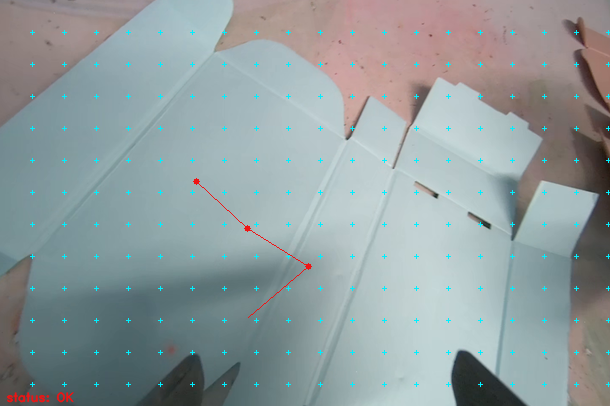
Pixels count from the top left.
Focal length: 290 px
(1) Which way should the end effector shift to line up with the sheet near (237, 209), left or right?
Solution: Left
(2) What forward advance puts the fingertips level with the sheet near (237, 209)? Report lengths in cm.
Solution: About 9 cm
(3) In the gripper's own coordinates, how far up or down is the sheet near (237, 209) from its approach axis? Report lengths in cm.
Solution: 1 cm up
